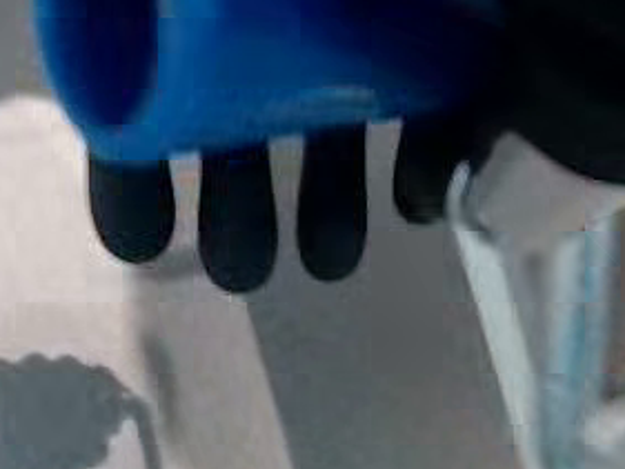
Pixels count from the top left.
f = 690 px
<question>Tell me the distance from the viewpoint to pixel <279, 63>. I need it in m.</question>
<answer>0.079</answer>
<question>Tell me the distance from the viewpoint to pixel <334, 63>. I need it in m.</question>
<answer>0.081</answer>
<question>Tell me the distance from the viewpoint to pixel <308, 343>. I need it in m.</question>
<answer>0.585</answer>
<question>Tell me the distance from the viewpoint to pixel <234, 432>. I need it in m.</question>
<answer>0.534</answer>
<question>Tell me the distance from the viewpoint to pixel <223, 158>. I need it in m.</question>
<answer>0.127</answer>
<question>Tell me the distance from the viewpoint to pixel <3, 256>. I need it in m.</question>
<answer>0.485</answer>
